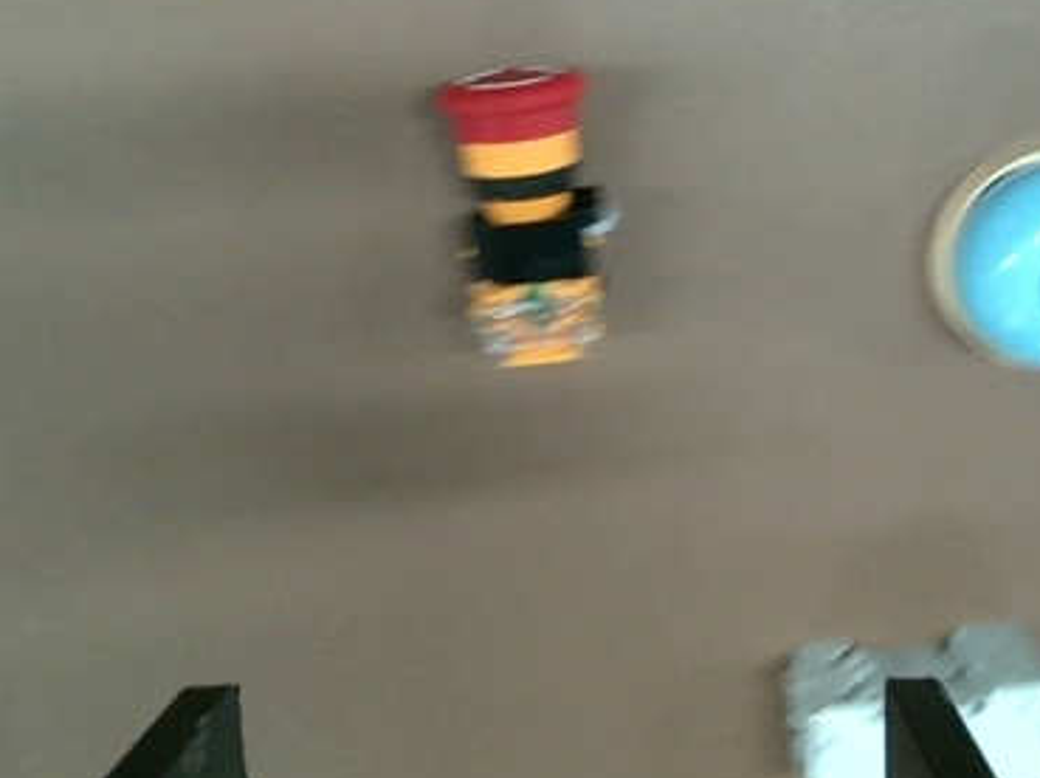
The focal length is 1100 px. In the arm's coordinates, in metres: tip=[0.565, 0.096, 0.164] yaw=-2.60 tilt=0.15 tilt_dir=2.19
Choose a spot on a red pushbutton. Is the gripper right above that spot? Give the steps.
Red pushbutton: pixel (522, 218)
Spot straight below the gripper: (585, 354)
Gap right in the picture ≈ -0.015 m
Gap up in the picture ≈ 0.046 m
Picture right, in the arm's axes = (cos(yaw), sin(yaw)) = (cos(-2.60), sin(-2.60)) = (-0.857, -0.516)
Picture up, in the arm's axes = (-sin(yaw), cos(yaw)) = (0.516, -0.857)
Move = gap right · picture right + gap up · picture up = -0.015 · (-0.857, -0.516) + 0.046 · (0.516, -0.857) = (0.037, -0.032) m
Target = tip + move = (0.565, 0.096) + (0.037, -0.032) = (0.602, 0.064) m
Distance to move = √(0.037² + (-0.032)²) = 0.049 m
Lined up (within 0.02 m)? 0.049 ≥ 0.02, so no
